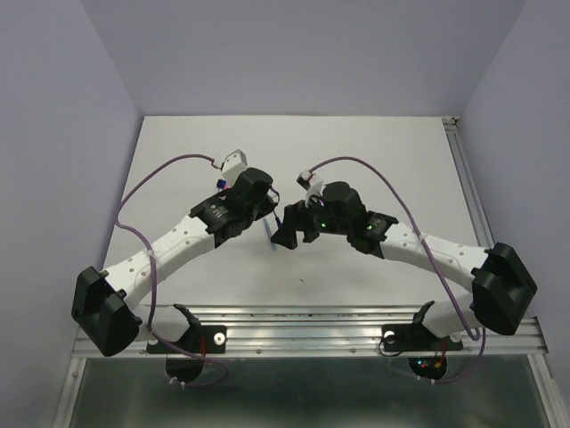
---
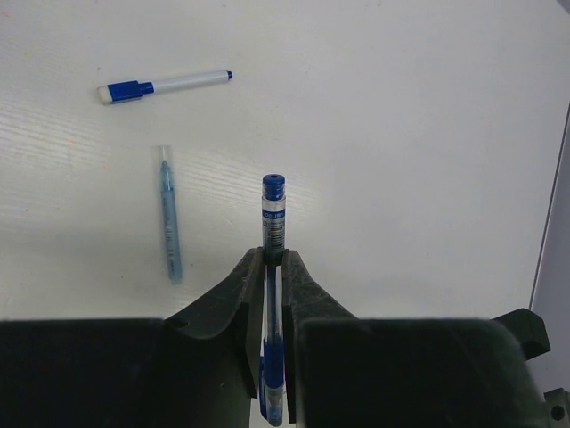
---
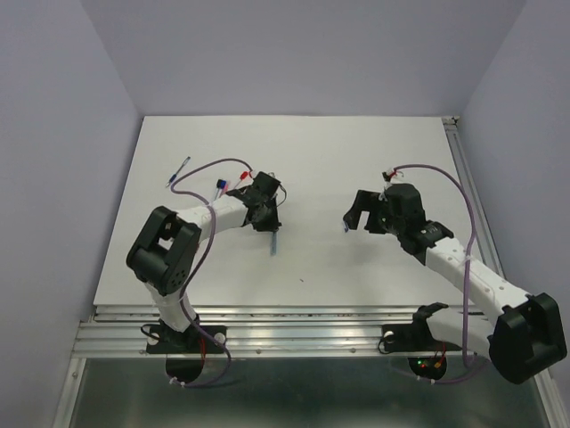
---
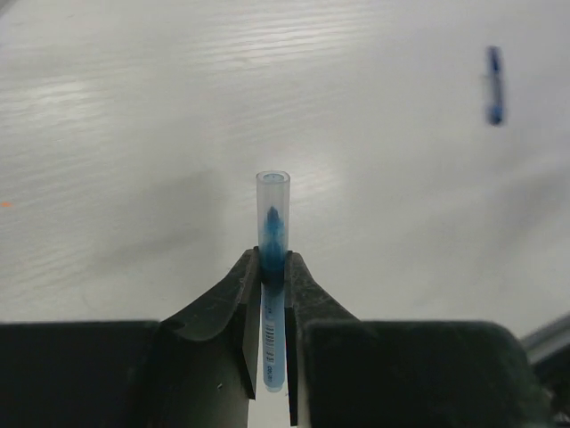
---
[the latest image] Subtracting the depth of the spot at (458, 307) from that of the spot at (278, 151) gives -10.1 centimetres.
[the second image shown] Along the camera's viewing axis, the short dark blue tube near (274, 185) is 12.8 centimetres out.
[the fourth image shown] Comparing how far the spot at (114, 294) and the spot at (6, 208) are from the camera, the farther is the spot at (114, 294).
